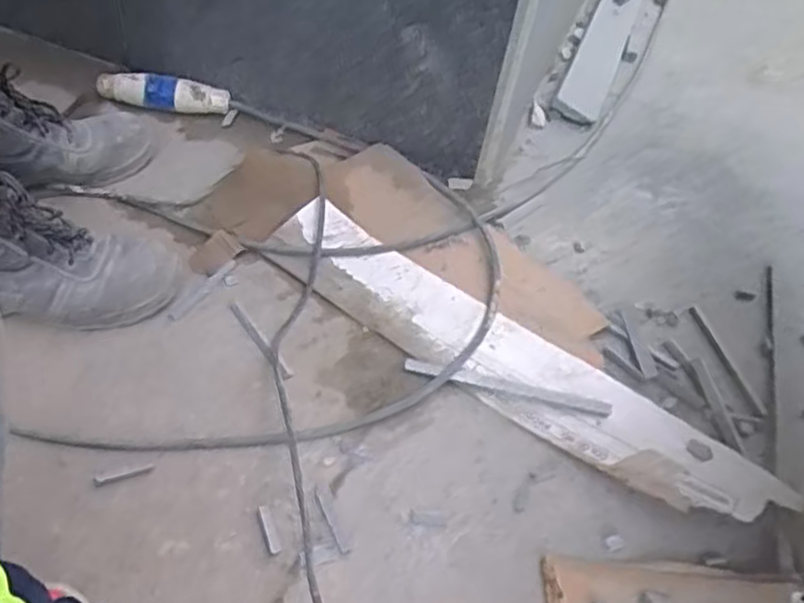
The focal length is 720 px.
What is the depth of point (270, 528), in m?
0.648
